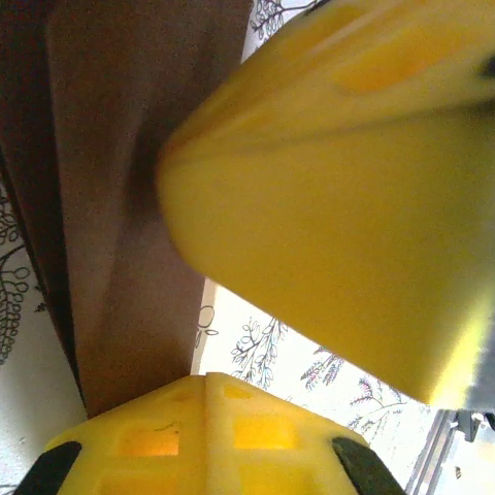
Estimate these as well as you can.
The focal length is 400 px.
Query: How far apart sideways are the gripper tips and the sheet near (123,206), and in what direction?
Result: 15 millimeters left
